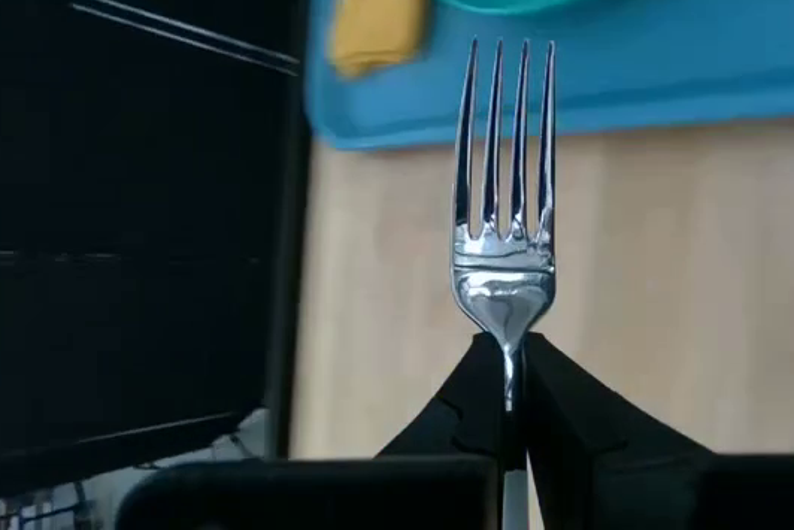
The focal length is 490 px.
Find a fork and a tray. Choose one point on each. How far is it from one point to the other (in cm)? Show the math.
Fork: at (503, 262), depth ≈ 10.7 cm
Tray: at (675, 57), depth ≈ 20.8 cm
Difference in the image plane ≈ 12.3 cm
Depth difference = 20.8 − 10.7 = 10.1 cm
Distance = √(difference in the image plane² + depth difference²) = √(12.3² + 10.1²) = 15.9 cm
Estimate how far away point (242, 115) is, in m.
1.904
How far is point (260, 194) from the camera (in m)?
2.031
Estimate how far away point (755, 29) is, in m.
0.186
